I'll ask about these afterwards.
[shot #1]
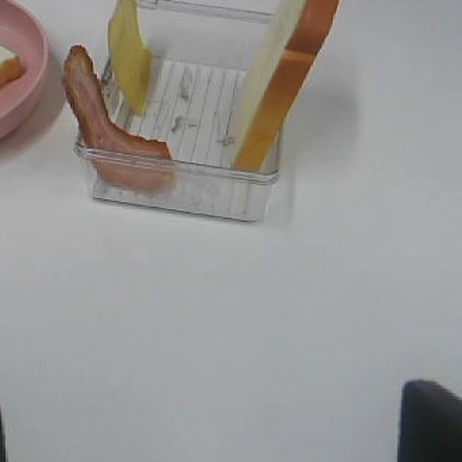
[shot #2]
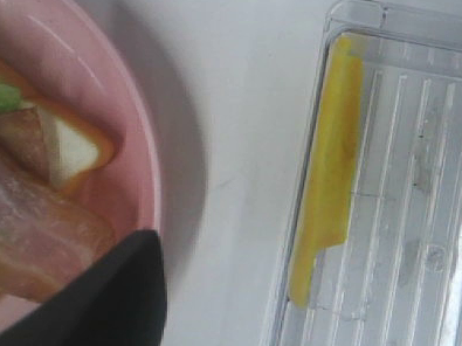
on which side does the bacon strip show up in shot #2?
Left.

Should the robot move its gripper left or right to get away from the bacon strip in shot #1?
Right.

